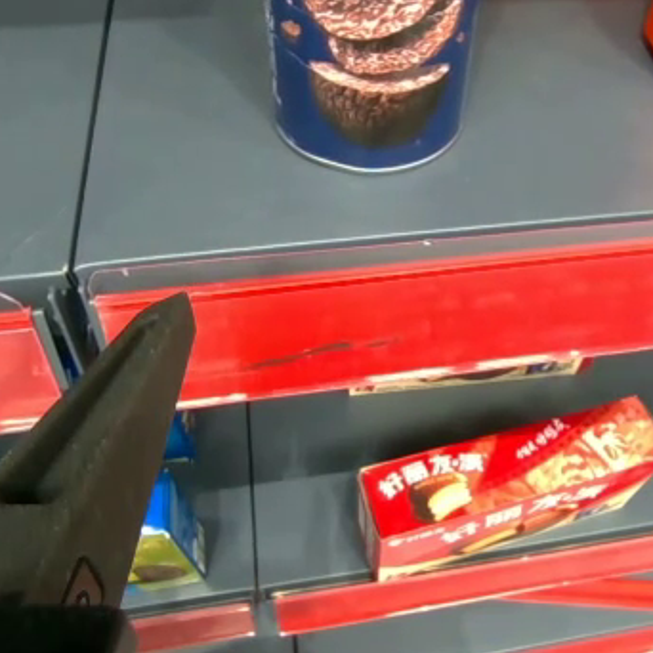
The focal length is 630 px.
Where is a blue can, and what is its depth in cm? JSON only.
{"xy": [371, 48], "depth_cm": 18.0}
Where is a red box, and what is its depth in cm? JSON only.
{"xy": [478, 491], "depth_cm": 44.7}
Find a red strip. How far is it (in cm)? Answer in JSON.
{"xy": [613, 648], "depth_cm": 60.8}
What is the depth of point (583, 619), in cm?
60.2
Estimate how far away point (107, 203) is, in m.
0.196
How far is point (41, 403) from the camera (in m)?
0.199
